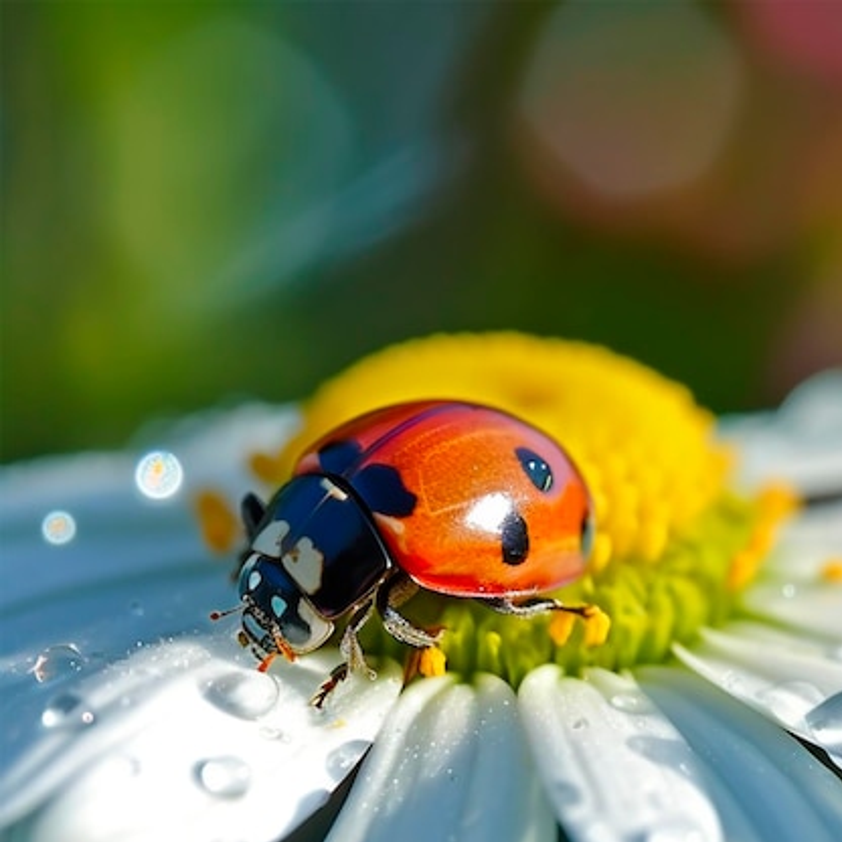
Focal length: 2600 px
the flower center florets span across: 1.1 centimetres
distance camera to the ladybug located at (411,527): 5.5 centimetres
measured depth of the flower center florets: 6.3 centimetres
